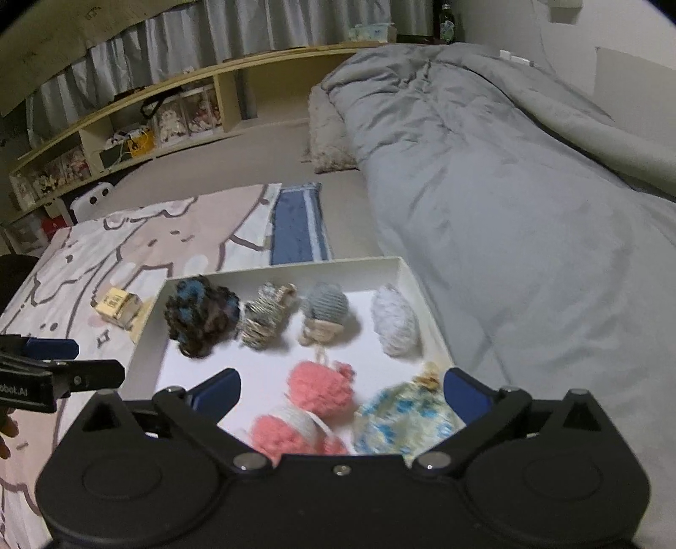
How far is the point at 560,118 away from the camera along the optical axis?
395 millimetres

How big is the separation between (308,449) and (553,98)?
0.686 meters

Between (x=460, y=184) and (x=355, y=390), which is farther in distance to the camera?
(x=460, y=184)

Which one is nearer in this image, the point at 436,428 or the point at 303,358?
the point at 436,428

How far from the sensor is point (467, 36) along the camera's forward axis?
91.6 centimetres

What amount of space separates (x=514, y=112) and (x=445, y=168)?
0.282 meters

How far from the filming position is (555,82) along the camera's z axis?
1.641ft

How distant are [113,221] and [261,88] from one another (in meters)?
0.896

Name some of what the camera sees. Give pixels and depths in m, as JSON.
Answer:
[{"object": "white tray", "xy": [427, 304], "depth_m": 0.351}, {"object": "white ball", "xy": [395, 321], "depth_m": 0.317}, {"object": "pink crochet toy", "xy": [321, 389], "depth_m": 0.254}, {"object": "dark blue-brown ball", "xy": [203, 317], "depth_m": 0.321}, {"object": "floral pouch", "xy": [402, 418], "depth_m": 0.252}, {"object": "grey duvet", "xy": [507, 211], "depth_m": 0.283}]

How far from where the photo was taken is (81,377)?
0.133 metres

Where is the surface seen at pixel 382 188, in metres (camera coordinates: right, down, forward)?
(0.061, -0.170, 0.491)

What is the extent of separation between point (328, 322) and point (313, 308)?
0.021m

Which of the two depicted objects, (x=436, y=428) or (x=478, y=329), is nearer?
(x=436, y=428)

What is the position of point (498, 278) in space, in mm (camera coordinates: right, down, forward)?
(137, -13, 258)

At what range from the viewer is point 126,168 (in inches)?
41.68

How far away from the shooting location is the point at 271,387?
11.96 inches

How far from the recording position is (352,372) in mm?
317

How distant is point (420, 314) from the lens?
340mm
